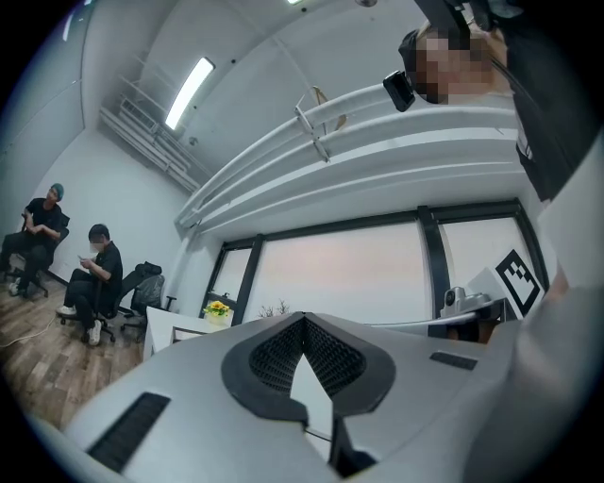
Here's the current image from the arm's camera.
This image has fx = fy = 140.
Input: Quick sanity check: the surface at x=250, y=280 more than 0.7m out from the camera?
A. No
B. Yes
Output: B
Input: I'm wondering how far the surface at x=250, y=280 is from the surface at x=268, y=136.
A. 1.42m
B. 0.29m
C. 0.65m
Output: A
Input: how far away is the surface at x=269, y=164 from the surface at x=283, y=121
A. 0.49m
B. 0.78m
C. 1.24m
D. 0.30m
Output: C
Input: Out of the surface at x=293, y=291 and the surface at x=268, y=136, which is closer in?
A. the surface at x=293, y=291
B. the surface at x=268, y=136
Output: B
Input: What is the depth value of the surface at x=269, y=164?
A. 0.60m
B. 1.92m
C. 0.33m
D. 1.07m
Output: D
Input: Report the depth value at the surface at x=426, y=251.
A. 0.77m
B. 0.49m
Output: A
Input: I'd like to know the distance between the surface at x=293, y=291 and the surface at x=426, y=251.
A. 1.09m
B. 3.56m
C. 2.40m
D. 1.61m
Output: A
